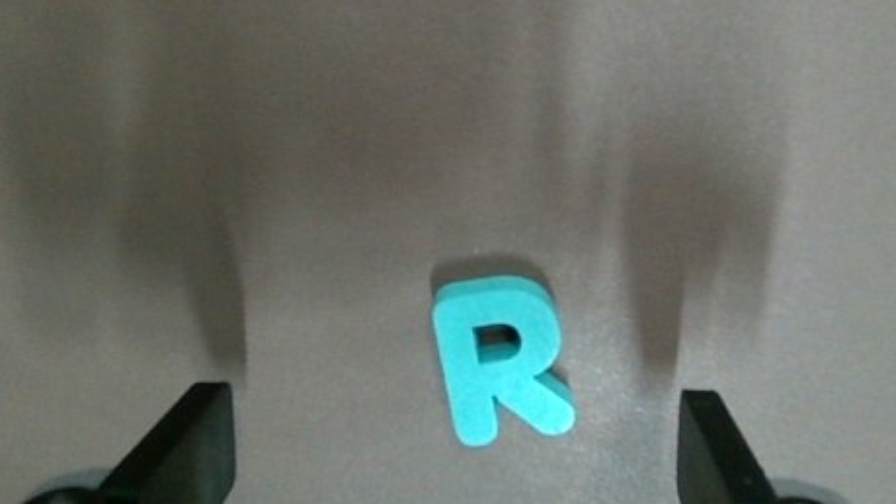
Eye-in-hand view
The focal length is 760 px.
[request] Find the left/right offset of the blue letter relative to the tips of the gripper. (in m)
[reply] Right: 0.010 meters.
